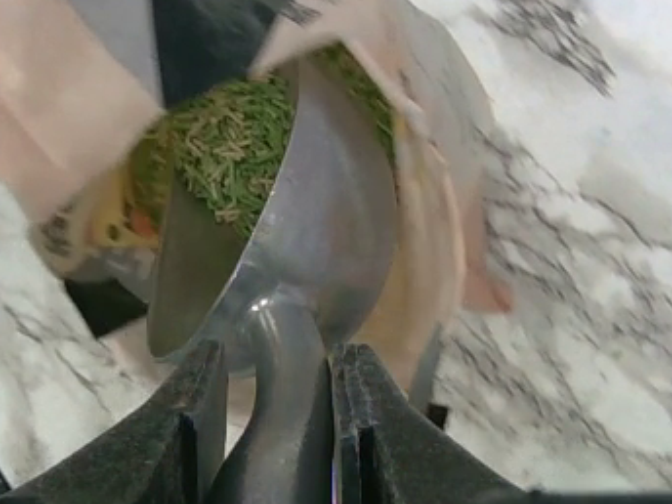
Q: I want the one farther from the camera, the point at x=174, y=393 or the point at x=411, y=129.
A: point at x=411, y=129
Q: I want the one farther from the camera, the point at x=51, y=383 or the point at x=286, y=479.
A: point at x=51, y=383
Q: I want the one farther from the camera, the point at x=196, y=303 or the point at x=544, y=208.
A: point at x=544, y=208
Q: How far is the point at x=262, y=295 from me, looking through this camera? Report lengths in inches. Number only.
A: 6
